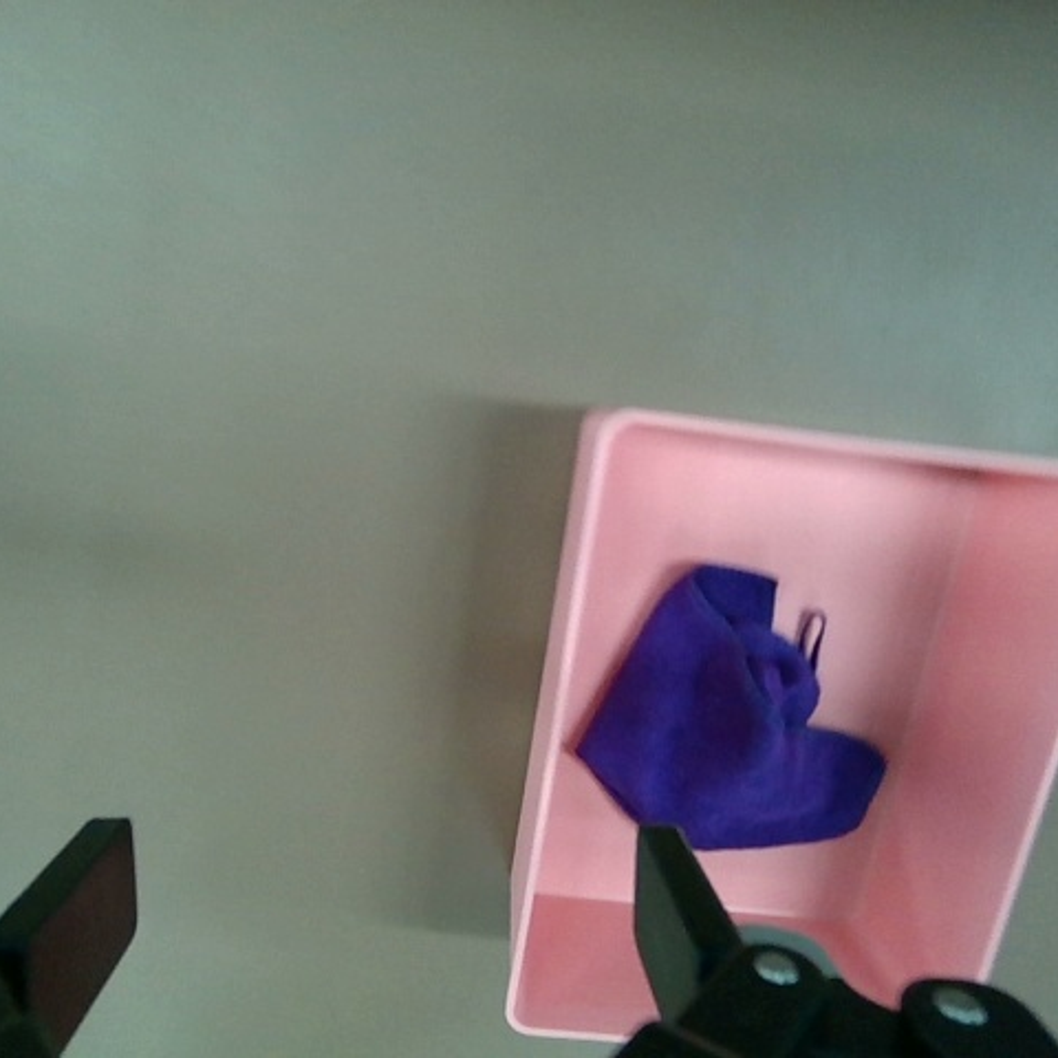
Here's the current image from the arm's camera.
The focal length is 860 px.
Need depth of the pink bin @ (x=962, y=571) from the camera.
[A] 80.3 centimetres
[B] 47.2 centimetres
[B] 47.2 centimetres
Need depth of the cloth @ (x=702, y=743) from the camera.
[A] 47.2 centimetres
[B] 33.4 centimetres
[A] 47.2 centimetres
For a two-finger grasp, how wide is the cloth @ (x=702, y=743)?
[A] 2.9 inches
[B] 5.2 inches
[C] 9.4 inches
[B] 5.2 inches
